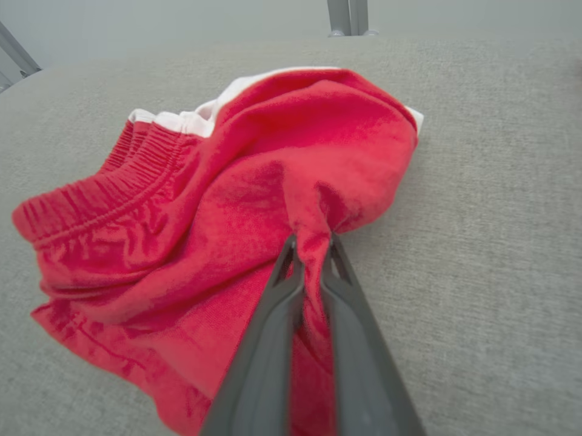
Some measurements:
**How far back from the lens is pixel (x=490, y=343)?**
approximately 10.7cm

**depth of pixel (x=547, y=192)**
approximately 13.4cm

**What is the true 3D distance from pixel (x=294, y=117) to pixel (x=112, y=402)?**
approximately 14.9cm

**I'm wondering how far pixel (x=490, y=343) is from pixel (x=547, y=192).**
approximately 8.0cm

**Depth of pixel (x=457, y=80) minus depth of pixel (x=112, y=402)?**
approximately 6.8cm

